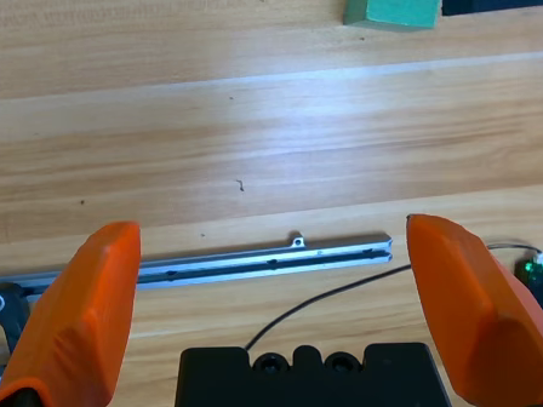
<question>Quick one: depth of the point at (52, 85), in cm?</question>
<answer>roughly 28.4 cm</answer>
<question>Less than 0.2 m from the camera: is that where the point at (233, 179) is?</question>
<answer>no</answer>
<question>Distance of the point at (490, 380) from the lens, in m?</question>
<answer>roughly 0.101 m</answer>
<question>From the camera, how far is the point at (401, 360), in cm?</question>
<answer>roughly 7.9 cm</answer>
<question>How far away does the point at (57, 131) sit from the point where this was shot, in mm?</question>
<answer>roughly 292 mm</answer>
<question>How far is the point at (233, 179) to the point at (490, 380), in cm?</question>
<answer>roughly 23.3 cm</answer>
